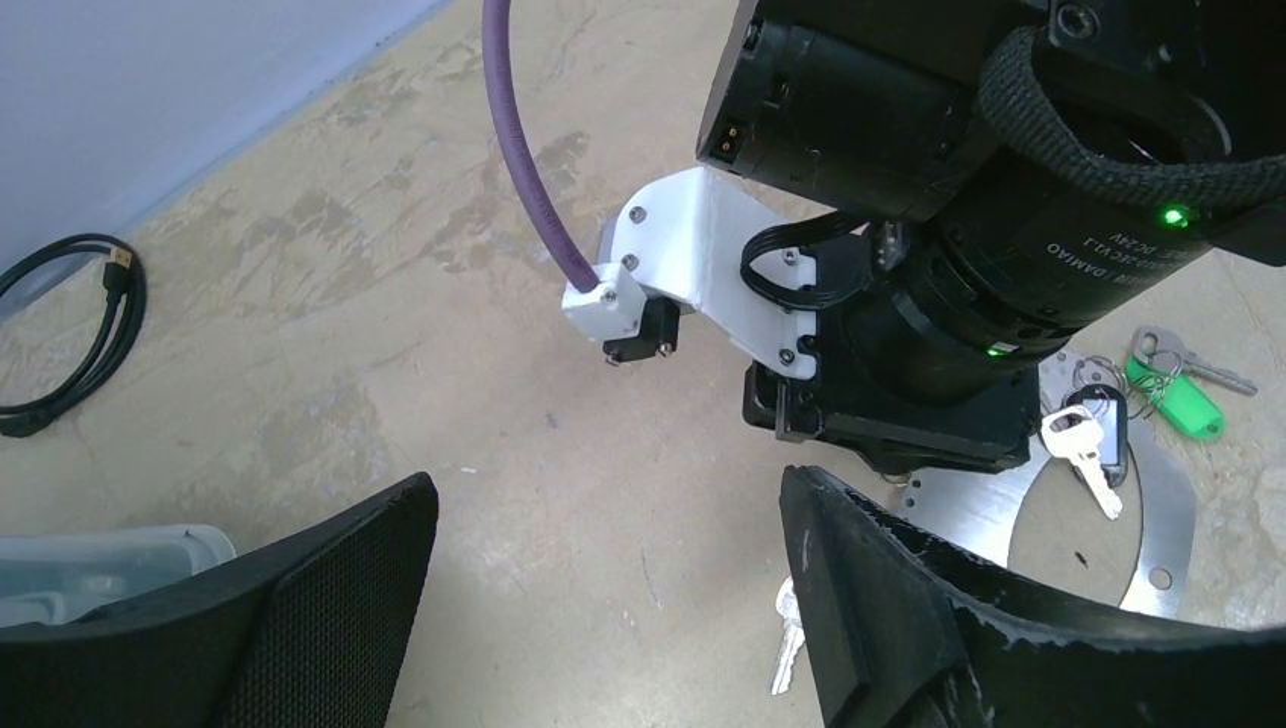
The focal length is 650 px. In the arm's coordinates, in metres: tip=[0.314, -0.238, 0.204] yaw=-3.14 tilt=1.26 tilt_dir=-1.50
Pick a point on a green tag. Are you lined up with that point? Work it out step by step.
Green tag: at (1189, 408)
Spot straight below the gripper: (715, 570)
Offset right in the picture ≈ 0.222 m
Offset up in the picture ≈ 0.065 m
Picture right, in the arm's axes = (cos(yaw), sin(yaw)) = (cos(-3.14), sin(-3.14)) = (-1.000, -0.002)
Picture up, in the arm's axes = (-sin(yaw), cos(yaw)) = (0.002, -1.000)
Move = offset right * picture right + offset up * picture up = 0.222 * (-1.000, -0.002) + 0.065 * (0.002, -1.000) = (-0.222, -0.065) m
Target = tip + move = (0.314, -0.238) + (-0.222, -0.065) = (0.092, -0.303) m
Length of the move = sqrt((-0.222)^2 + (-0.065)^2) = 0.231 m
Lined up (within 0.02 m)? 0.231 >= 0.02, so no
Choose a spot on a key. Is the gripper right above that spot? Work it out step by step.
Key: at (1074, 440)
Spot straight below the gripper: (715, 570)
Offset right in the picture ≈ 0.168 m
Offset up in the picture ≈ 0.051 m
Picture right, in the arm's axes = (cos(yaw), sin(yaw)) = (cos(-3.14), sin(-3.14)) = (-1.000, -0.002)
Picture up, in the arm's axes = (-sin(yaw), cos(yaw)) = (0.002, -1.000)
Move = offset right * picture right + offset up * picture up = 0.168 * (-1.000, -0.002) + 0.051 * (0.002, -1.000) = (-0.168, -0.051) m
Target = tip + move = (0.314, -0.238) + (-0.168, -0.051) = (0.146, -0.289) m
Length of the move = sqrt((-0.168)^2 + (-0.051)^2) = 0.176 m
Lined up (within 0.02 m)? 0.176 >= 0.02, so no
